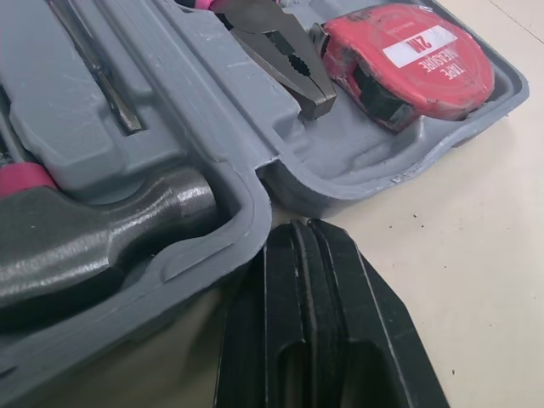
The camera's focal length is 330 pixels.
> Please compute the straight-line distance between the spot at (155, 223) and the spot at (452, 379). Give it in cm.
9.6 cm
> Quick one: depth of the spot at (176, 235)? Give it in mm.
76 mm
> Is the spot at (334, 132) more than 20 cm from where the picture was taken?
no
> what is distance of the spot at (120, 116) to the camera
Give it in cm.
9.4 cm
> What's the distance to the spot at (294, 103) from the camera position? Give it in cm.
10.4 cm
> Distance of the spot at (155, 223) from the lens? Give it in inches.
2.9 in
